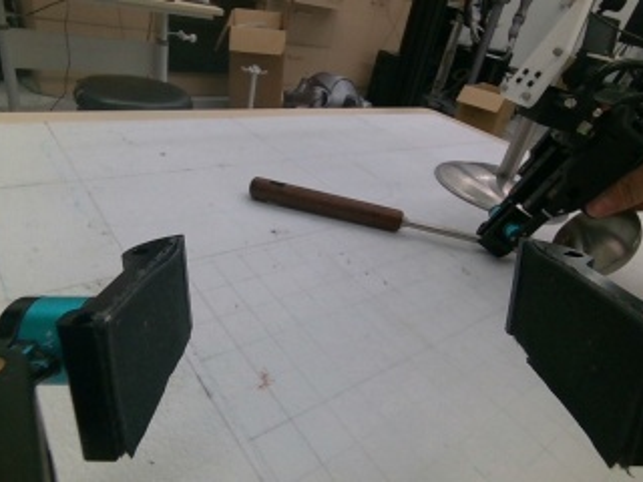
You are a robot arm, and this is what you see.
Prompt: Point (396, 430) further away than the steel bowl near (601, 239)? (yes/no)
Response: No

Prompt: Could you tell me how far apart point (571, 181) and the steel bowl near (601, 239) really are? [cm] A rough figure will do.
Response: 6 cm

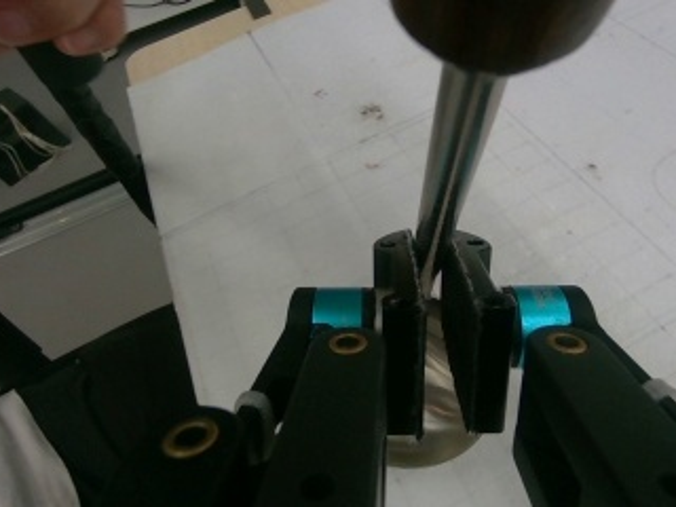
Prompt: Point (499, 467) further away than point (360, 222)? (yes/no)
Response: No

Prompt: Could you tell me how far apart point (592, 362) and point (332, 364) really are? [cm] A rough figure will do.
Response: 4 cm

